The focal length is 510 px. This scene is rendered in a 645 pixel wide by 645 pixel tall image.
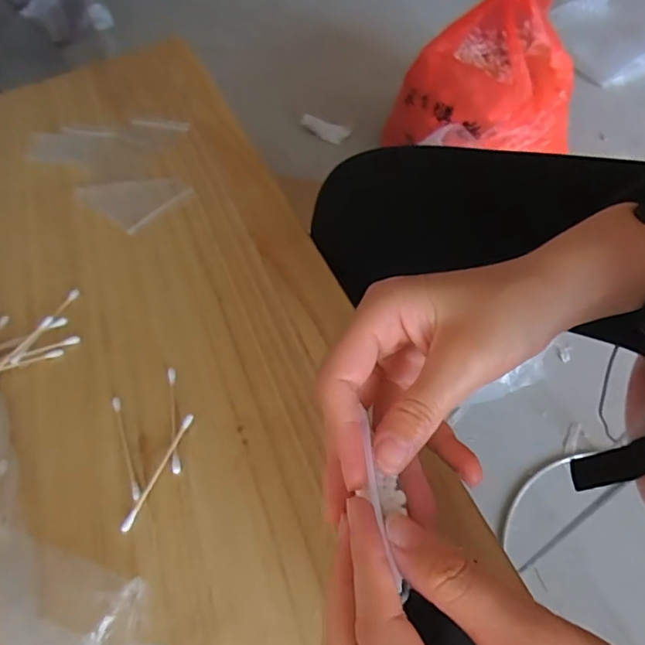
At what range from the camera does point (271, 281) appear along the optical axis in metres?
0.370

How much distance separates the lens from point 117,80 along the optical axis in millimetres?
582

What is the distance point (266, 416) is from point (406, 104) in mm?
950

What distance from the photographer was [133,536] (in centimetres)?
27.1

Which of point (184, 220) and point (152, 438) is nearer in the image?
point (152, 438)

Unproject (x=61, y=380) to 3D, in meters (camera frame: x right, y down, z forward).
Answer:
(-0.175, 0.039, 0.340)

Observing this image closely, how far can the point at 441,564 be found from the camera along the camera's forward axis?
170 mm

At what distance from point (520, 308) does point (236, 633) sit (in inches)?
7.80

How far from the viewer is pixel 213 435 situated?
0.302 m

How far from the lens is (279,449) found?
293mm

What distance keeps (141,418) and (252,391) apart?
0.070 m

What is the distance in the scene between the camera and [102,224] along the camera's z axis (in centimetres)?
42.5

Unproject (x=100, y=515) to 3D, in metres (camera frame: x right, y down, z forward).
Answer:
(-0.122, 0.106, 0.279)

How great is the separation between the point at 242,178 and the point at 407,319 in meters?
0.282

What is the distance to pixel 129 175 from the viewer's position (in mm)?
465

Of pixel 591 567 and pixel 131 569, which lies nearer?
pixel 131 569

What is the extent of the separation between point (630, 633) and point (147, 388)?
2.282 ft

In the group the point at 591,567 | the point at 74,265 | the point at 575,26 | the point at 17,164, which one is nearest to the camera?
the point at 74,265

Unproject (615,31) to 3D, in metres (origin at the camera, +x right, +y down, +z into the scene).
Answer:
(0.960, -0.955, 1.660)

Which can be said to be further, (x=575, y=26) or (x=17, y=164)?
(x=575, y=26)

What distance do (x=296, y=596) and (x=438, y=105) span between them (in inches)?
38.12

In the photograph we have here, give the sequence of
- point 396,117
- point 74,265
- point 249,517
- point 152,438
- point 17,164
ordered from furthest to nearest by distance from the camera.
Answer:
point 396,117 → point 17,164 → point 74,265 → point 152,438 → point 249,517

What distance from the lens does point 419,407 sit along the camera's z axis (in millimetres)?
204
